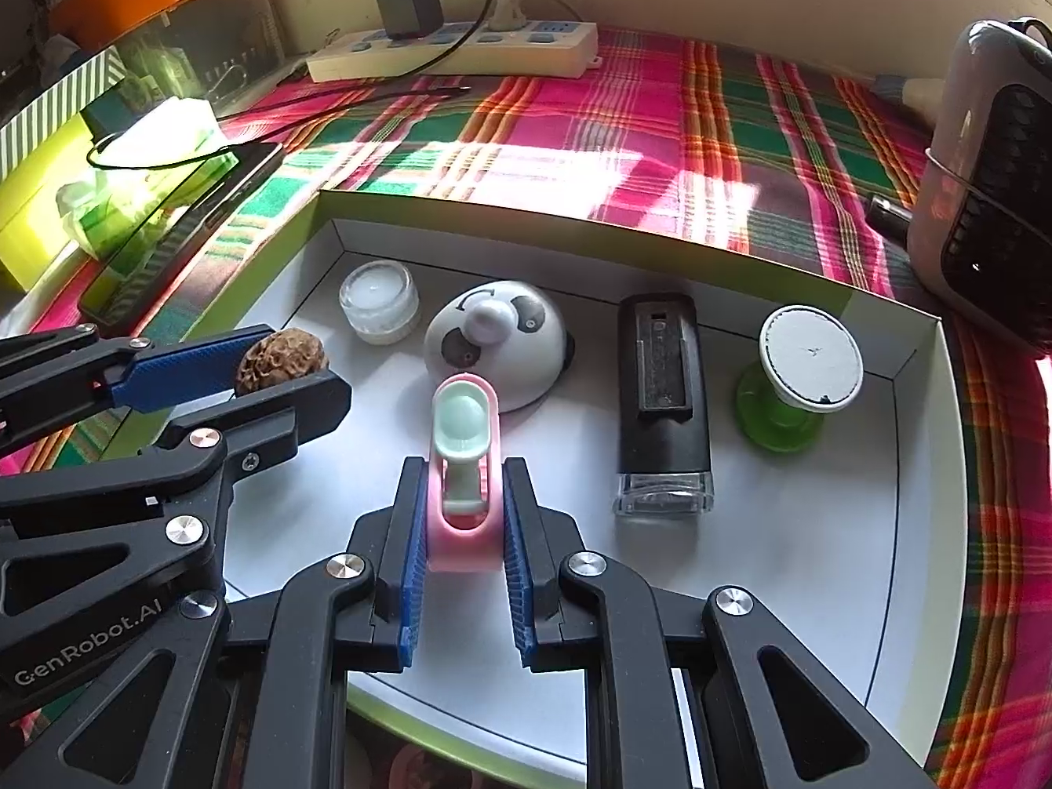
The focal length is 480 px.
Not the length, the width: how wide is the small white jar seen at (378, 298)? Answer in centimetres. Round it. 3 centimetres
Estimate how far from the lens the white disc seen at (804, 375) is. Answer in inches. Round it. 4 inches
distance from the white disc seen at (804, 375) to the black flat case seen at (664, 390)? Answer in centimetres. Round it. 4 centimetres
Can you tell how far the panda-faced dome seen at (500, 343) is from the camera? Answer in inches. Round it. 6 inches
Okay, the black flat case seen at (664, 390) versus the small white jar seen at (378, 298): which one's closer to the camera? The black flat case
